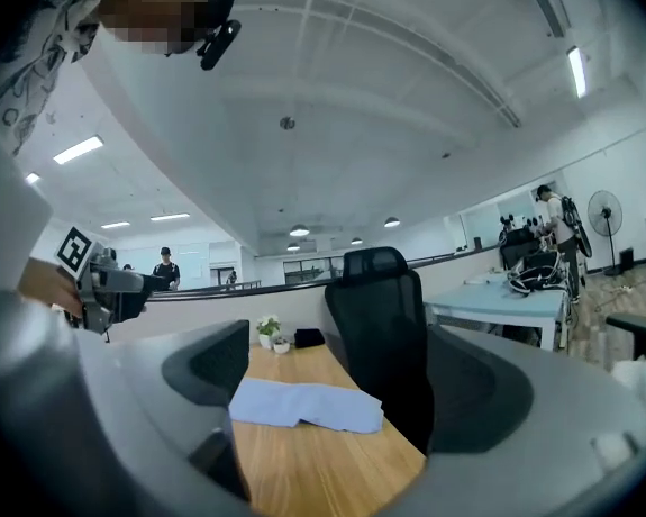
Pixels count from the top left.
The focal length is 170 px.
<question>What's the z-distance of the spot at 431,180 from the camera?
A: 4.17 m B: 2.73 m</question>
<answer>A</answer>
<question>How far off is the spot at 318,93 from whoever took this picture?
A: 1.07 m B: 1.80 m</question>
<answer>B</answer>
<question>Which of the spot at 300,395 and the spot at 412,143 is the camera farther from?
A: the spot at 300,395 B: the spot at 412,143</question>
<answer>B</answer>
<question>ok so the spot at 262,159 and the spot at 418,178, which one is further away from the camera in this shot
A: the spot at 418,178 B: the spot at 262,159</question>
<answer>A</answer>
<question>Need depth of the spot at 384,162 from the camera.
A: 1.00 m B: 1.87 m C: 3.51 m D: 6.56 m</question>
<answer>C</answer>
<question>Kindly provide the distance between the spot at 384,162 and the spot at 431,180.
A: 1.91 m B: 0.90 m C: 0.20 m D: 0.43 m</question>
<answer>A</answer>
